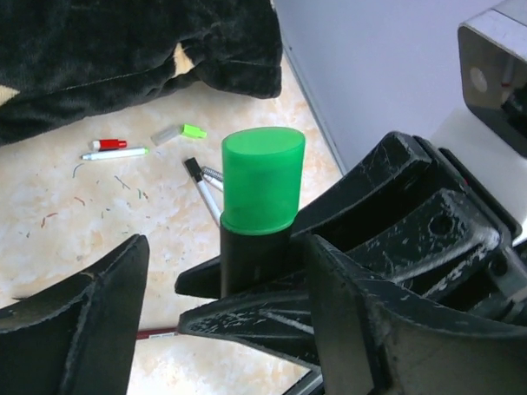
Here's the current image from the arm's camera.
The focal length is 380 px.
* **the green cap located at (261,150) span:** 0.037 m
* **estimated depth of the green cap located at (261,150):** 0.113 m
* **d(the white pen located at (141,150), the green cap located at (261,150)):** 0.386 m
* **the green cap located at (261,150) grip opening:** 0.025 m
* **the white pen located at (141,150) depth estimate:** 0.478 m
